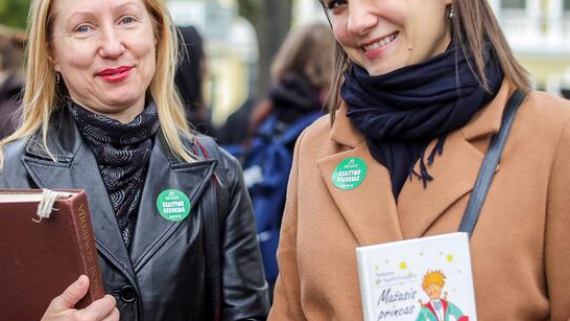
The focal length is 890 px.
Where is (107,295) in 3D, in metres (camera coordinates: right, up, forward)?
(-0.43, -0.32, 2.13)

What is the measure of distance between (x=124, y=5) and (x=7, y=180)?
581 millimetres

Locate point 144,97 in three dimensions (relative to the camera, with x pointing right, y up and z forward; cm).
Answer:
(-43, 19, 269)

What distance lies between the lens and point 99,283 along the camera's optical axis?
212 cm

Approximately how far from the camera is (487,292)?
6.38 feet

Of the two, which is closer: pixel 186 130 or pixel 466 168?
pixel 466 168

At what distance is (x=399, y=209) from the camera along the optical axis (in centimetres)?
212

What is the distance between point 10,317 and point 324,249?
0.79 meters

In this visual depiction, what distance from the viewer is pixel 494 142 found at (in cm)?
204

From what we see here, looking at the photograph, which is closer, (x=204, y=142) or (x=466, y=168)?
(x=466, y=168)

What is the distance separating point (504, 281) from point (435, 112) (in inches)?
16.1

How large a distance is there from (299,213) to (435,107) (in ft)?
1.56

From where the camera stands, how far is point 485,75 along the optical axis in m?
2.06

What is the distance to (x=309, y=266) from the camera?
2.18 m

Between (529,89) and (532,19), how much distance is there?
33801 mm

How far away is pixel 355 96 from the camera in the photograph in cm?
221

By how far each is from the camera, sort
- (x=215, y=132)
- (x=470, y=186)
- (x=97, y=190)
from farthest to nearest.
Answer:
(x=215, y=132) → (x=97, y=190) → (x=470, y=186)

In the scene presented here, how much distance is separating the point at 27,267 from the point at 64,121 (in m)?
0.60

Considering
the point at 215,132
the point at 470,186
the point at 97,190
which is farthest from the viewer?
the point at 215,132

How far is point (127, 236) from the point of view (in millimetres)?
2456

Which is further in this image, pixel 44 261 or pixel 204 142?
pixel 204 142

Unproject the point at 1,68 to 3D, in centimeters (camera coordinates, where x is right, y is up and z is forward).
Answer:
(-187, 61, 585)

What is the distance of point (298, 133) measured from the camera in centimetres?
449
